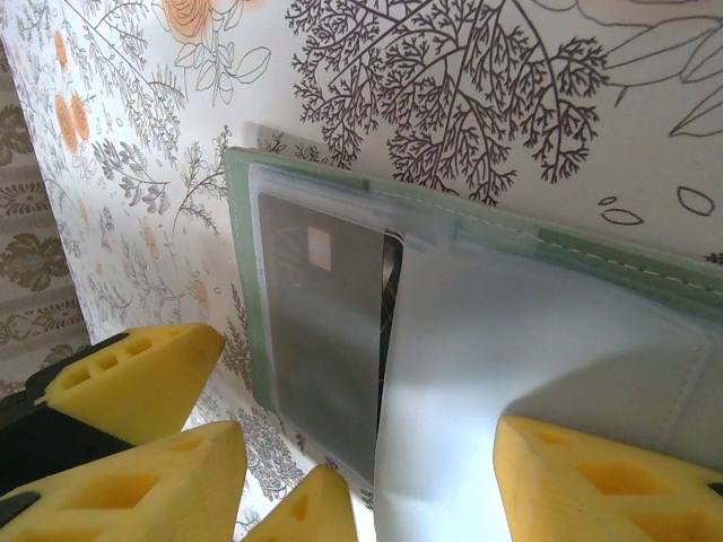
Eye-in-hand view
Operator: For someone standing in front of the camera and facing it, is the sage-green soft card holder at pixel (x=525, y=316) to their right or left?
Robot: left
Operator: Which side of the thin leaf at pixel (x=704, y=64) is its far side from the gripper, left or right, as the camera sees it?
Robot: right
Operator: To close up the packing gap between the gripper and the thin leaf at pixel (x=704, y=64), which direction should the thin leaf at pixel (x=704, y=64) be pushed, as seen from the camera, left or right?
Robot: left
